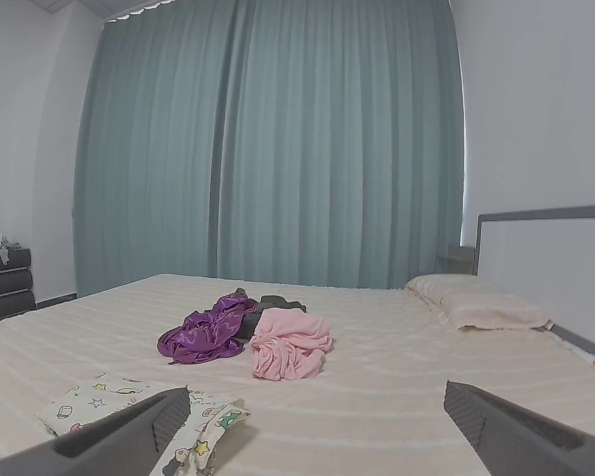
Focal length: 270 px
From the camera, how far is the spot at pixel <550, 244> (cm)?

I'd say 79.6 cm.

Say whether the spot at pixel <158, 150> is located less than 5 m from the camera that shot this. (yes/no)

yes

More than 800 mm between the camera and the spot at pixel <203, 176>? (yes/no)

yes

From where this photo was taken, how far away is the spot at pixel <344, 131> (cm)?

I'd say 179.2 cm.

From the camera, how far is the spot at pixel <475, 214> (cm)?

Approximately 150.2 cm.

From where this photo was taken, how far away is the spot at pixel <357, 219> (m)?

That's 1.804 m.

